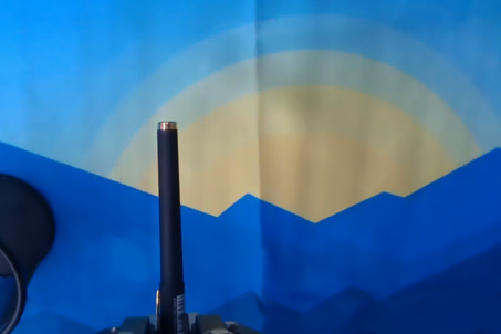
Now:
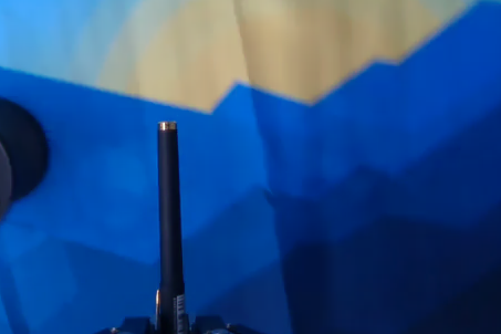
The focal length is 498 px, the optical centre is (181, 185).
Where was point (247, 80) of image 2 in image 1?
[258, 195]
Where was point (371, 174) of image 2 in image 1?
[360, 293]
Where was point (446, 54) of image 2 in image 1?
[454, 196]
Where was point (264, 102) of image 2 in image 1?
[270, 215]
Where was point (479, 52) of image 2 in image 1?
[486, 199]
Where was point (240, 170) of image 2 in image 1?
[237, 273]
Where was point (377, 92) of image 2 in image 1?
[381, 221]
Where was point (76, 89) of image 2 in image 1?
[89, 177]
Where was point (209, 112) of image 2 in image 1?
[217, 216]
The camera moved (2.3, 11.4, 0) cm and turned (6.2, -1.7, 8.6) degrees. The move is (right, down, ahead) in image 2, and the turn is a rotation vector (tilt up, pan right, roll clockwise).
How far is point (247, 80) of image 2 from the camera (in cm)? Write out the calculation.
Same point in image 1: (258, 195)
Lens distortion: small
Without the rotation = (258, 195) rotated by (-6.2, 1.7, -8.6) degrees = (278, 236)
Shift in y = 236 - 80 = 156 px
Pixels from centre = 236 - 185 = 51 px
Depth = (focal length * move down - pixels from centre * move ahead) / shift = (498 * 11.4 - 51 * 0) / 156 = (5677.2 - 0) / 156 = 5677.2 / 156 = 36.4 cm
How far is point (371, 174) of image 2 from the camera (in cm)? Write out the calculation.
Same point in image 1: (360, 293)
Lens distortion: small
Without the rotation = (360, 293) rotated by (-6.2, 1.7, -8.6) degrees = (401, 322)
Shift in y = 322 - 174 = 148 px
Pixels from centre = 322 - 185 = 137 px
Depth = (focal length * move down - pixels from centre * move ahead) / shift = (498 * 11.4 - 137 * 0) / 148 = (5677.2 - 0) / 148 = 5677.2 / 148 = 38.4 cm
